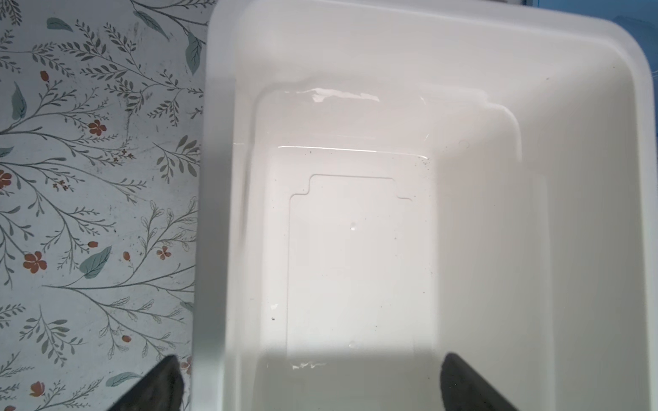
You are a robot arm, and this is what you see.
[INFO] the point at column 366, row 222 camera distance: 312 millimetres.
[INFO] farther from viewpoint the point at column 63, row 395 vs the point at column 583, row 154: The point at column 63, row 395.
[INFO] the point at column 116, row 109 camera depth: 264 millimetres.
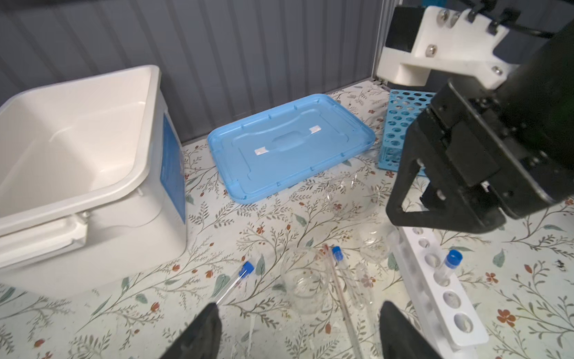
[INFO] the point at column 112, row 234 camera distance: 285 millimetres.
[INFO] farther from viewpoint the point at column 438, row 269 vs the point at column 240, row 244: The point at column 240, row 244.
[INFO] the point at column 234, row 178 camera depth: 469 millimetres.
